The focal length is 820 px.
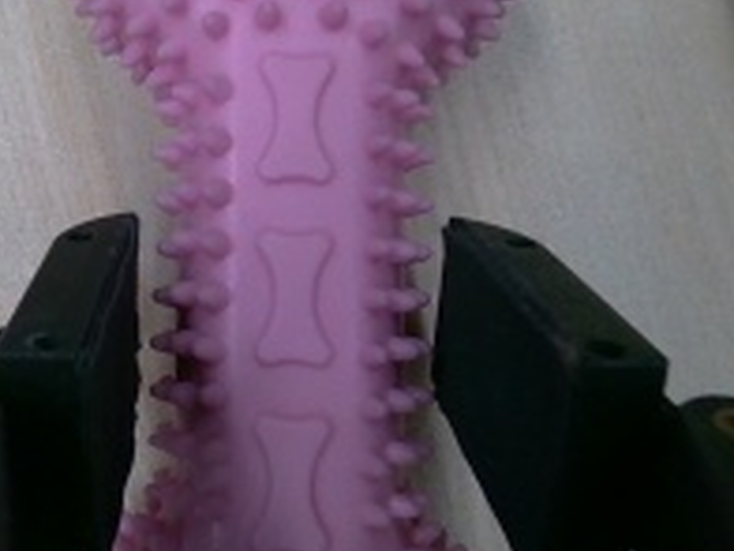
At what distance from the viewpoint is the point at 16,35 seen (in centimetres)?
11.6

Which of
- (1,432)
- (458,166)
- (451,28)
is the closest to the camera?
(1,432)

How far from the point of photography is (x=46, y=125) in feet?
0.382

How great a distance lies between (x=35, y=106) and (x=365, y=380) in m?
0.071

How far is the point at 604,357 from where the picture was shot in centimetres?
7.4

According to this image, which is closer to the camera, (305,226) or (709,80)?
(305,226)

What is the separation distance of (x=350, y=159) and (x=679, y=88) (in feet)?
0.236

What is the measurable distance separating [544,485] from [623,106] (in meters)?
0.073

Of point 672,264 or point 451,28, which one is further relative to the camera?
point 672,264

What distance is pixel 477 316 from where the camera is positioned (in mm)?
88

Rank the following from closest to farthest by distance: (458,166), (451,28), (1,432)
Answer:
(1,432), (451,28), (458,166)

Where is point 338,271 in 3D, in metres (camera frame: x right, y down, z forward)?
(-0.003, 0.000, 0.080)

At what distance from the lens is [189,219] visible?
0.080 m

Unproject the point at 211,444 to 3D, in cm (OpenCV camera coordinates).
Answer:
(-1.5, 1.6, 7.7)

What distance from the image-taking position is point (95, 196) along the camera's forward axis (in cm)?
11.8

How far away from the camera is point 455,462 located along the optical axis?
0.105 metres

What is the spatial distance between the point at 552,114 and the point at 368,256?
60 mm

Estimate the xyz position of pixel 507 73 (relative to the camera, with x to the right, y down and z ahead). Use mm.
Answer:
(21, -31, 128)

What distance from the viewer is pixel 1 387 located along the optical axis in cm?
6.6

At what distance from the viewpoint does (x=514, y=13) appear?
0.420ft

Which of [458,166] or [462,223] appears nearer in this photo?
[462,223]

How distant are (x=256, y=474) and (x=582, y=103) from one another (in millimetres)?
80

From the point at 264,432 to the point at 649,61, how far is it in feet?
0.289
